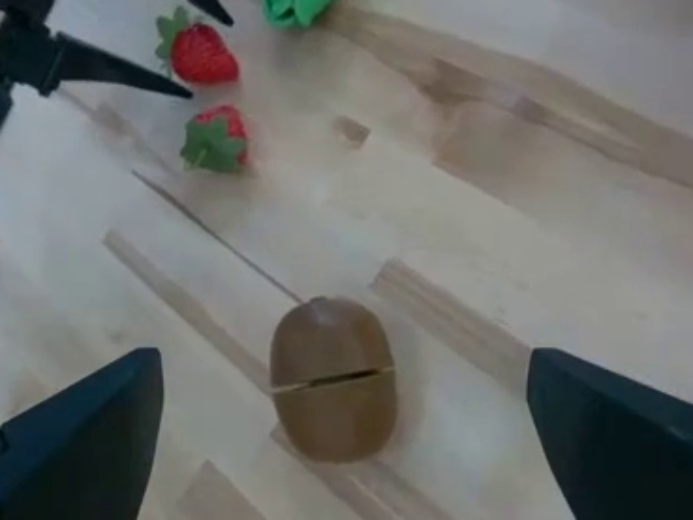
Does the brown kiwi sit sideways between the small red strawberry near (215, 149) and the image's right edge?
yes
If a laser pointer held at the brown kiwi put its dot on the red toy strawberry near (192, 53), in which direction across the image was it shining, right or left?
left
Taking the top-left corner as the origin, which would have the minimum y pixel coordinate, the brown kiwi or the red toy strawberry near (192, 53)?
the red toy strawberry
Sweeping a ruler's edge top-to-bottom across the picture, which object does it meet first, the brown kiwi or the red toy strawberry near (192, 53)?
the red toy strawberry
